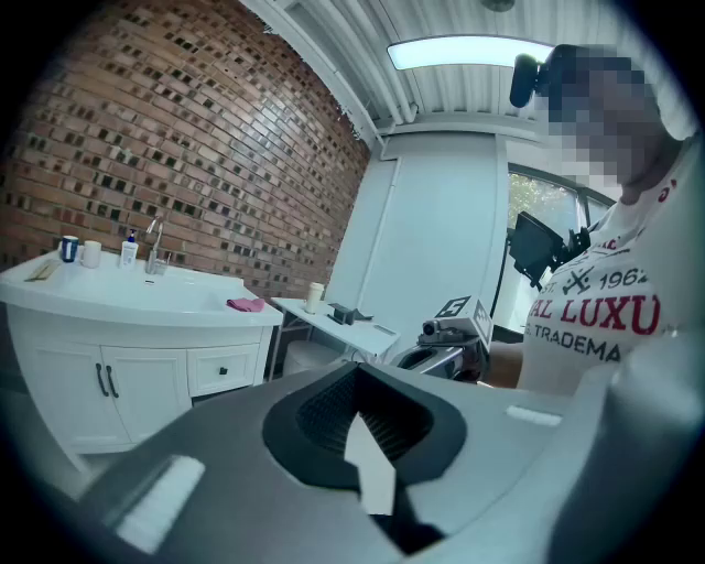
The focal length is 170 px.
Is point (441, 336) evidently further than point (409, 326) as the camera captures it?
No

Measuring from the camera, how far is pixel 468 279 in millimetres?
1357

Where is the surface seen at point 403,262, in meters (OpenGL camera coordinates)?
(0.488, 0.174, -1.629)

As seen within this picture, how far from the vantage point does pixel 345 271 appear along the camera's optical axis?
1.864m

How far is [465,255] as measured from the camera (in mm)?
1392

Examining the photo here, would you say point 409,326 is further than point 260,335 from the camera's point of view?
Yes

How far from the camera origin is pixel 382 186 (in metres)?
1.837

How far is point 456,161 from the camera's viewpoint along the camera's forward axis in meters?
1.501

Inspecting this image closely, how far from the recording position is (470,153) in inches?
56.43

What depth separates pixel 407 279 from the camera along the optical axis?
159.3cm

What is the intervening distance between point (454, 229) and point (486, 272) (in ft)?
1.678

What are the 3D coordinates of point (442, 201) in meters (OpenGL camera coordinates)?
(0.914, 0.832, -1.536)

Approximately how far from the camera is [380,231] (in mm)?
1760

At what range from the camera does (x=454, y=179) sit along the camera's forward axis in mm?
1497

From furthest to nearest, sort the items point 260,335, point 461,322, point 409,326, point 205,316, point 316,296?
point 409,326 > point 316,296 > point 260,335 > point 205,316 > point 461,322

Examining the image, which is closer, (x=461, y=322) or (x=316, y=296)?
(x=461, y=322)

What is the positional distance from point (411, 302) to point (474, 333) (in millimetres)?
1404

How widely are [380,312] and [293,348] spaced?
89.0 centimetres

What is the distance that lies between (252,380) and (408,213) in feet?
6.233

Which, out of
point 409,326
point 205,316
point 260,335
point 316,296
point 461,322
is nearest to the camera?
point 461,322

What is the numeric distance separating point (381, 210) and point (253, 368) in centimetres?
183.1

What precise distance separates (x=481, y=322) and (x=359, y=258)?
5.397 feet

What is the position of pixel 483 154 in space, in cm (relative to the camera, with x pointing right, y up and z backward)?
(148.9, 146.3, -137.2)
